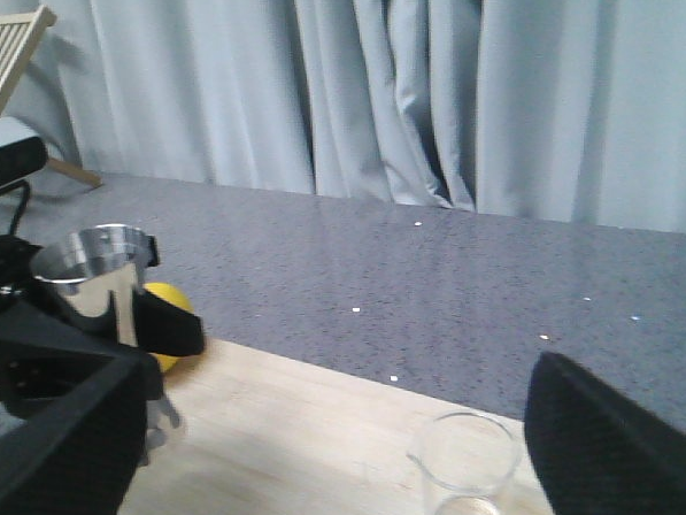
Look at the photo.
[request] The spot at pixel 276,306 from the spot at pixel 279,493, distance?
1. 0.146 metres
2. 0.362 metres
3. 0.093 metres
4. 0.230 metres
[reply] 4. 0.230 metres
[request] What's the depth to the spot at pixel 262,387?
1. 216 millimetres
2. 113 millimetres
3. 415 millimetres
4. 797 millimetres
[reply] 3. 415 millimetres
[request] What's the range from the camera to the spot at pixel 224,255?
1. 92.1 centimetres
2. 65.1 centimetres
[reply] 2. 65.1 centimetres
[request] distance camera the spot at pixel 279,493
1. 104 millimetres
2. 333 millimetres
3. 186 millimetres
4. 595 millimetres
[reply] 2. 333 millimetres
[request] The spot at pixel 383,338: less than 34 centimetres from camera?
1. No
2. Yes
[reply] 1. No
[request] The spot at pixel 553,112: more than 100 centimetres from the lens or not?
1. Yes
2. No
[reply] 2. No
